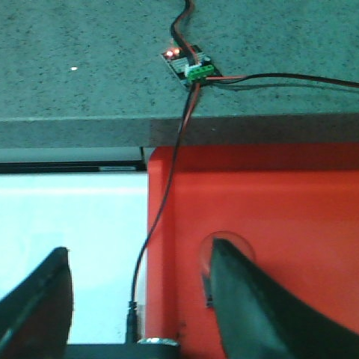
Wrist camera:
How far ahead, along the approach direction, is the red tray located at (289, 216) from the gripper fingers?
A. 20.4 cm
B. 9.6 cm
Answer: A
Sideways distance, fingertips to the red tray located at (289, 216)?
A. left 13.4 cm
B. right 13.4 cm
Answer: B
